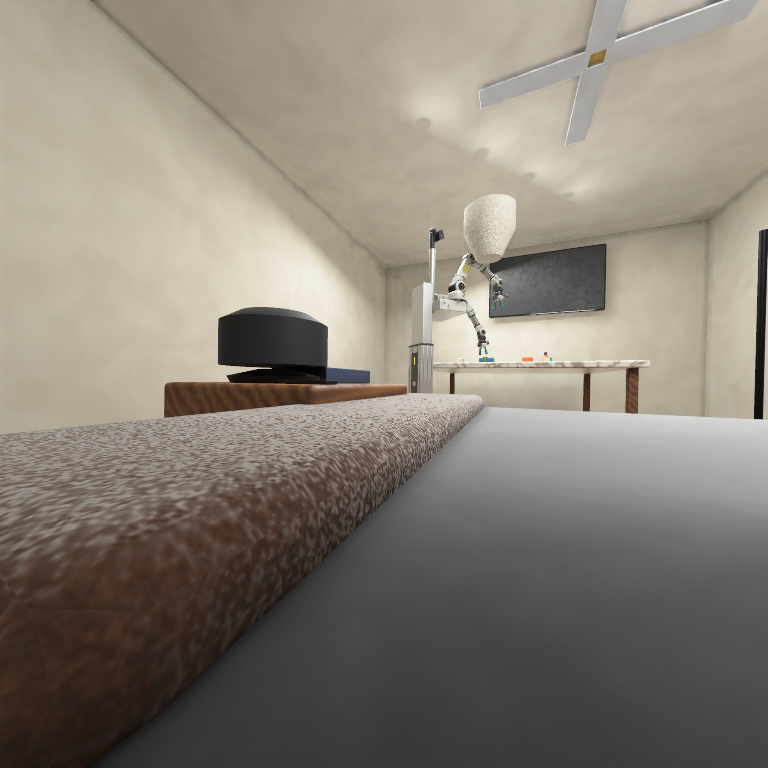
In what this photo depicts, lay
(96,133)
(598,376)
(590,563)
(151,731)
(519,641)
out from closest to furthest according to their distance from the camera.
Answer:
(151,731) < (519,641) < (590,563) < (96,133) < (598,376)

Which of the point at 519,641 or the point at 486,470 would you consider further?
the point at 486,470

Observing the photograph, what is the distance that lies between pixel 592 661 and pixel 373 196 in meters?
3.630

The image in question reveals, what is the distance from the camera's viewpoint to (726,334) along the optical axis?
3098 millimetres

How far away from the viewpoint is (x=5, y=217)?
126.7 cm

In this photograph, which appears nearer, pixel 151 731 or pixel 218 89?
pixel 151 731

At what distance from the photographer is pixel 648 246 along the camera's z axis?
3.623m

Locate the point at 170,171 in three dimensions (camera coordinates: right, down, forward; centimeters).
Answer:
(-136.4, -135.8, 186.9)

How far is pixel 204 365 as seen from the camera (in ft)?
6.884

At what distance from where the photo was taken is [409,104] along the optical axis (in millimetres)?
2050

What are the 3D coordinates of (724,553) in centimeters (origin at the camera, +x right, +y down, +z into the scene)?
(20.5, 10.2, 17.6)

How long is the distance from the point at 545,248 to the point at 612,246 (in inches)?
30.21

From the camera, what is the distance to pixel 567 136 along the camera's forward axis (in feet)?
7.421

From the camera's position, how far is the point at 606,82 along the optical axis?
1.882m

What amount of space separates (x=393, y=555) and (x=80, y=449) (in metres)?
0.227

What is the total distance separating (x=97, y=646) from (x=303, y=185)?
3579 millimetres

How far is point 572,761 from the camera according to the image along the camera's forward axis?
7.8 cm

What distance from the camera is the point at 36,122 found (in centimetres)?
134.4

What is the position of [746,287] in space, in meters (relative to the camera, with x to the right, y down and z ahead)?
(3.525, -0.938, 2.844)

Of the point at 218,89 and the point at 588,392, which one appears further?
the point at 588,392

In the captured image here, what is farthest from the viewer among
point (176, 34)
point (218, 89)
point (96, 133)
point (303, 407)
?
point (218, 89)

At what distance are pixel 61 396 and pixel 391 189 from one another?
303.4 cm

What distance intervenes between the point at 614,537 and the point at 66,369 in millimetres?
2139
